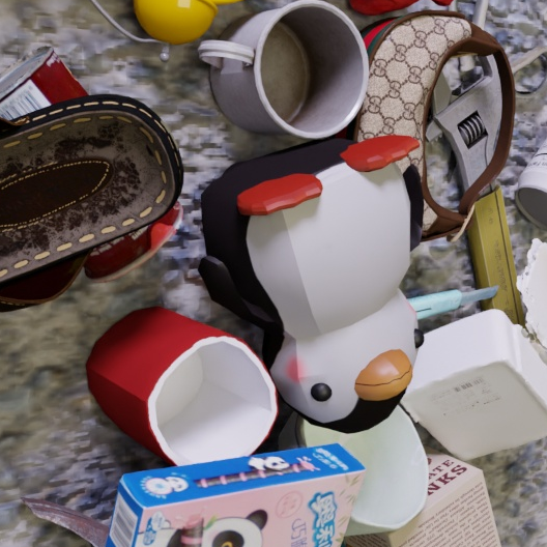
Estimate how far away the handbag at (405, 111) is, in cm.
68.1
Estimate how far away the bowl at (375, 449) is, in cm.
68.1
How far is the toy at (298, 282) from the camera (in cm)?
61.4
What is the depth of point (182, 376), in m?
0.56
